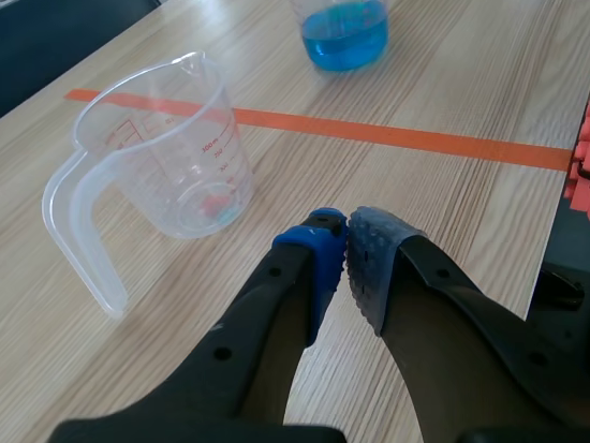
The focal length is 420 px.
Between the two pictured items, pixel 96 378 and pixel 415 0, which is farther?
pixel 415 0

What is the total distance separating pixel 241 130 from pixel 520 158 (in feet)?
0.712

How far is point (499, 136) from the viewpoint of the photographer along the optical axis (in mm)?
277

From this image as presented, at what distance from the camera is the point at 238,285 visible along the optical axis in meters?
0.248

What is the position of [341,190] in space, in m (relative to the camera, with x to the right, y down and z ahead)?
(0.031, -0.020, 0.281)

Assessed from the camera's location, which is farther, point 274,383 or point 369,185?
point 369,185

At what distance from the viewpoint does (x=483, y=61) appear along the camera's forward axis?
1.123 feet

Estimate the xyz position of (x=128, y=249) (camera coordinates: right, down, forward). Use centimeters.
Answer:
(-11.6, 2.0, 29.6)

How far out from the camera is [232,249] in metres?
0.270

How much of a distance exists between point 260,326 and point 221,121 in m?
0.181

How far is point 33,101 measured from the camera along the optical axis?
0.536 meters

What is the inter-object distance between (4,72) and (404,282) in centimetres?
68.4

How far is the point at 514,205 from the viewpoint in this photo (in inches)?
9.30

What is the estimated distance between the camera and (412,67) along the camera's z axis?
36.3 centimetres

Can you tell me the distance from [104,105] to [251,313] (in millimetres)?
235

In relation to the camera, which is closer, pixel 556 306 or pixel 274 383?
pixel 274 383

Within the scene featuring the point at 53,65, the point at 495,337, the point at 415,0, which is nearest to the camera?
the point at 495,337

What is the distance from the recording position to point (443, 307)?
0.082 meters

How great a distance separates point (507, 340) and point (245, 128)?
1.053 feet

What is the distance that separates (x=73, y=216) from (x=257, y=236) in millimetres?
106

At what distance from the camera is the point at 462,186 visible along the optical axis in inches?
10.07

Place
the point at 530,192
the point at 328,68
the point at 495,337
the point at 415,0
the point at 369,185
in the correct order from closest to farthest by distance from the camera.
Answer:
the point at 495,337 → the point at 530,192 → the point at 369,185 → the point at 328,68 → the point at 415,0

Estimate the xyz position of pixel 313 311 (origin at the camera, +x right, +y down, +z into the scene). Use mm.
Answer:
(5, 23, 109)
